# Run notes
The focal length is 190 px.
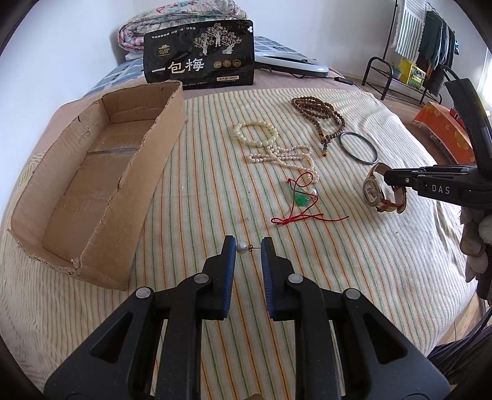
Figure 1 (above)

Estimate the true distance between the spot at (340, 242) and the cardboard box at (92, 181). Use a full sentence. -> The distance from the spot at (340, 242) to the cardboard box at (92, 181) is 291 millimetres.
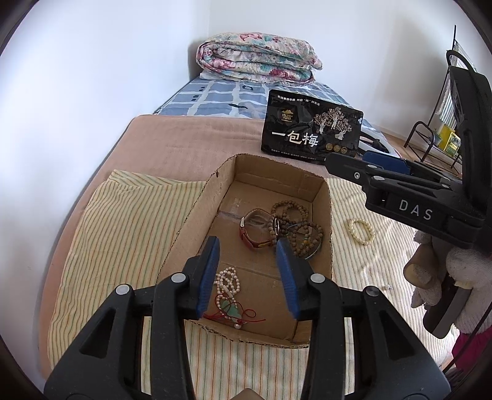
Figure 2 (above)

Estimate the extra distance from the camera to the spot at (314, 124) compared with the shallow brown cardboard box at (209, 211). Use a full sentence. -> The spot at (314, 124) sits deeper in the scene than the shallow brown cardboard box at (209, 211), by 123 millimetres.
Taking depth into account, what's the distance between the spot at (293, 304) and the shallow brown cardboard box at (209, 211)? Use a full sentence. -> The vector from the spot at (293, 304) to the shallow brown cardboard box at (209, 211) has a length of 214 millimetres.
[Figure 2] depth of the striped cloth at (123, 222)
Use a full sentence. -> Measured from the camera, the striped cloth at (123, 222) is 259 millimetres away.
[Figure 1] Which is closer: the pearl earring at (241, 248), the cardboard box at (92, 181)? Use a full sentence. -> Between the pearl earring at (241, 248) and the cardboard box at (92, 181), the one that comes first in depth is the pearl earring.
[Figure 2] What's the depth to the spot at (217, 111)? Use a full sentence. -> The distance from the camera to the spot at (217, 111) comes out to 612 millimetres.
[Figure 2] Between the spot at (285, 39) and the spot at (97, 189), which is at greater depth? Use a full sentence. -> In terms of distance to the camera, between the spot at (285, 39) and the spot at (97, 189) the larger belongs to the spot at (285, 39).
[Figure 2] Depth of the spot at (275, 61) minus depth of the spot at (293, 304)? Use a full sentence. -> How much farther the spot at (275, 61) is than the spot at (293, 304) from the camera: 818 millimetres.
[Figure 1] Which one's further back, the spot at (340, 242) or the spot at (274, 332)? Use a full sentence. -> Comparing the spot at (274, 332) and the spot at (340, 242), the more distant object is the spot at (340, 242).
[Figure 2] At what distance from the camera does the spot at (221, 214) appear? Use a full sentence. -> The depth of the spot at (221, 214) is 296 millimetres.
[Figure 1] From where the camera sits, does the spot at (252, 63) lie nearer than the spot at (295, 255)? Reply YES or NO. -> NO
